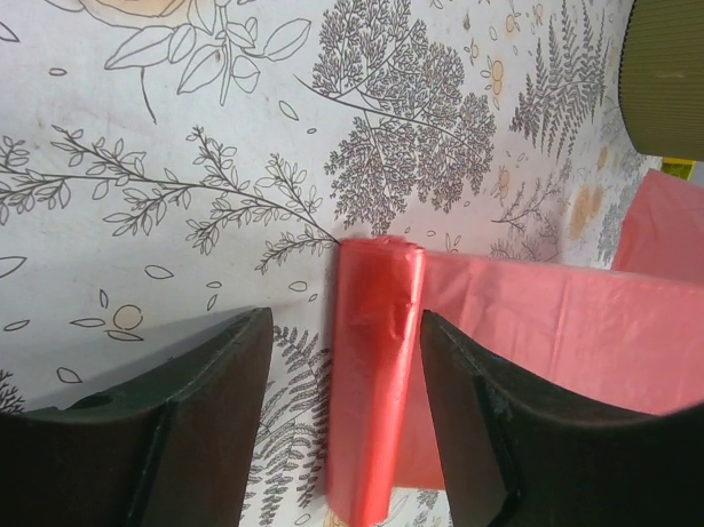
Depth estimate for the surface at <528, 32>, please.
0.239 metres
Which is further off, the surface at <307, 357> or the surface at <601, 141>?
the surface at <601, 141>
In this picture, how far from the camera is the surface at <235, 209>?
0.135 metres
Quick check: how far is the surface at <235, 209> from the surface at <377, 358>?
0.078 metres
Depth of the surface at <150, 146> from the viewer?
0.113 metres
